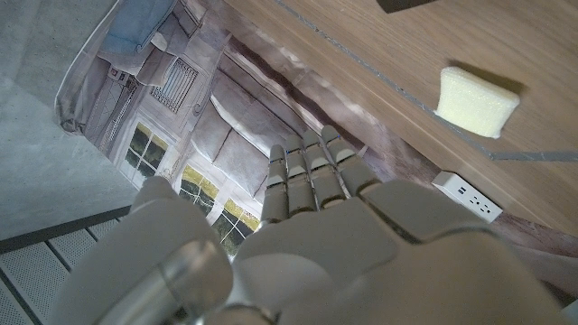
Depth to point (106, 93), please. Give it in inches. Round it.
36 in
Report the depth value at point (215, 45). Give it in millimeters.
736 mm
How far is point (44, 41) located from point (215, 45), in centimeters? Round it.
67 cm
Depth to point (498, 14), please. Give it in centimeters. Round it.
16 cm
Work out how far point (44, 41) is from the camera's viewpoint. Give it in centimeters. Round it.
77 cm
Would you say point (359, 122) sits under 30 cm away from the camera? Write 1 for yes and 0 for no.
0
